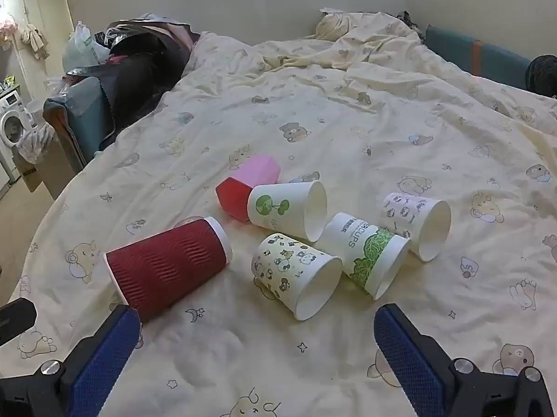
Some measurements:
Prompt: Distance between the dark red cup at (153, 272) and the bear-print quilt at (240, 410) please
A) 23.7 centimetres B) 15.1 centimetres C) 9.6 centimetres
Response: B

